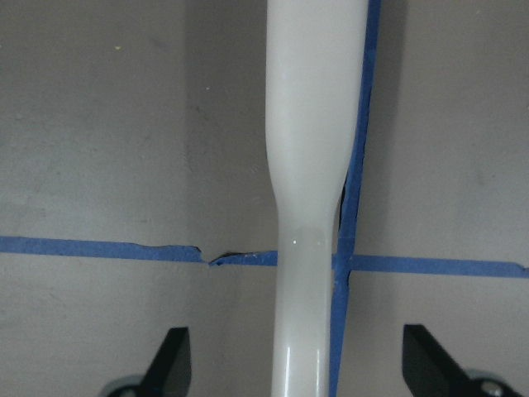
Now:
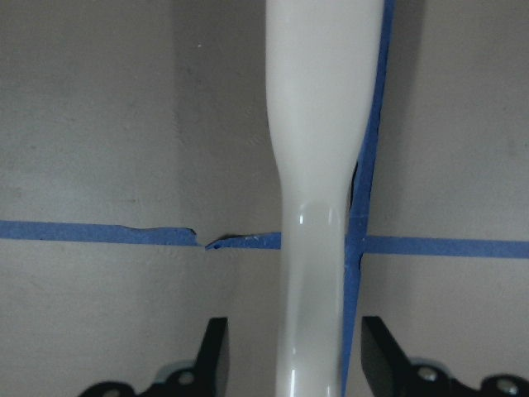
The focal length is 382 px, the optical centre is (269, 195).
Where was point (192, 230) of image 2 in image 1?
[197, 248]
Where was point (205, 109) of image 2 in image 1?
[211, 142]
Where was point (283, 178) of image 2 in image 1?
[279, 204]
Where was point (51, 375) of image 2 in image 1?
[64, 381]
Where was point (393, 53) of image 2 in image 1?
[375, 96]
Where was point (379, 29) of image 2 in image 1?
[359, 83]
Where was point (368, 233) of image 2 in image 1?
[355, 253]
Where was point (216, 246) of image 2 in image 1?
[218, 263]
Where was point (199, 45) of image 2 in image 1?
[207, 88]
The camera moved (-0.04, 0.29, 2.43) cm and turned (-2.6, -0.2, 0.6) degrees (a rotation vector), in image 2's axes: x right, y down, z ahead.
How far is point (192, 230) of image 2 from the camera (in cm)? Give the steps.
Match in image 1: (197, 248)
Lens distortion: small
Without the rotation = (197, 248) rotated by (2.6, 0.2, -0.6) degrees = (199, 231)
Parallax in x = 199 - 192 = 7 px, too small to triangulate
Estimated depth ≈ 19.8 cm
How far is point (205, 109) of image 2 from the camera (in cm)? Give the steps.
Match in image 1: (211, 142)
Lens distortion: small
Without the rotation = (211, 142) rotated by (2.6, 0.2, -0.6) degrees = (211, 125)
Parallax in y = 125 - 109 = 16 px
Pixels from centre = 125 - 195 = -70 px
Depth = (focal length × move down - pixels from centre × move ahead) / parallax = (382 × 0.29 - (-70) × 2.43) / 16 = (110.78 - (-170.1)) / 16 = 280.88 / 16 = 17.6 cm
